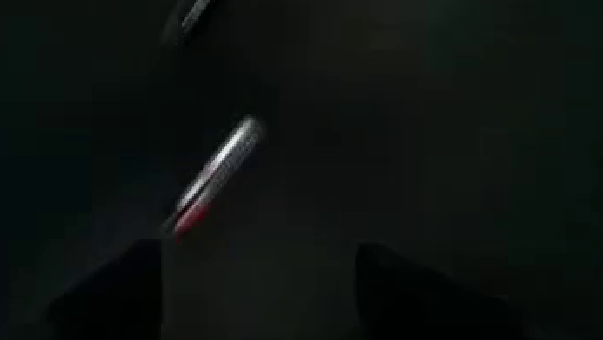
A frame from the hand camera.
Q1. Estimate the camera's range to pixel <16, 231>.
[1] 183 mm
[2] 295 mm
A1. [1] 183 mm

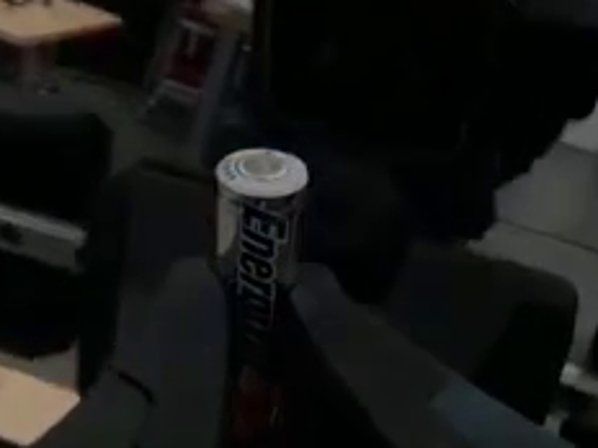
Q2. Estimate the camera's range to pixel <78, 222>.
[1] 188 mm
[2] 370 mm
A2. [1] 188 mm

